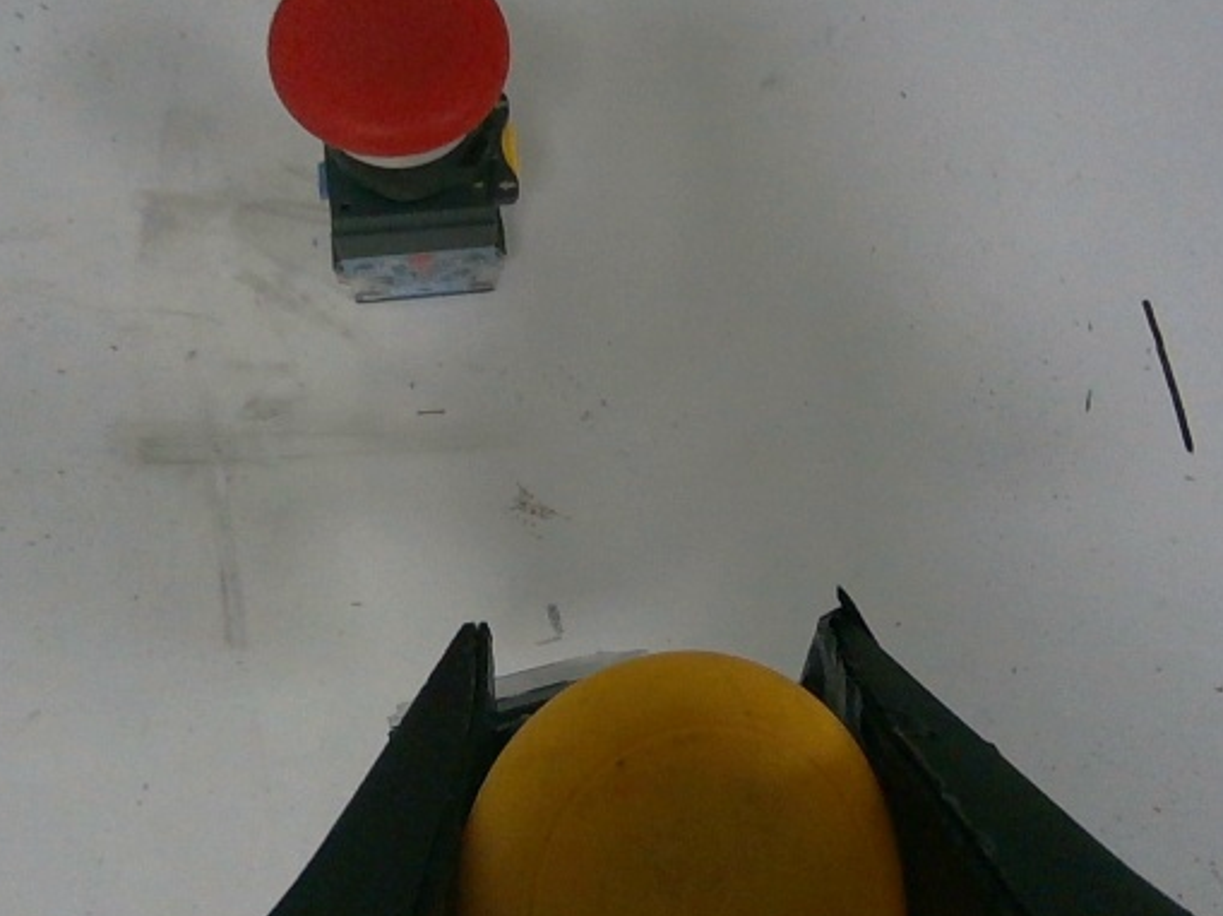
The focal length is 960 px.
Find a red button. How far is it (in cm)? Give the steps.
Position in the image: (385, 49)
Endpoints: (270, 49), (508, 49)
Apparent size = 508 − 270 = 238 px
Actual size ≈ 3.7 cm
Depth = focal length × actual size / apparent size = 960 × 3.7 / 238 = 14.9 cm
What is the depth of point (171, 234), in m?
0.219
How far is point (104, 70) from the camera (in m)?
0.228
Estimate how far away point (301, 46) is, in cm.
15.0
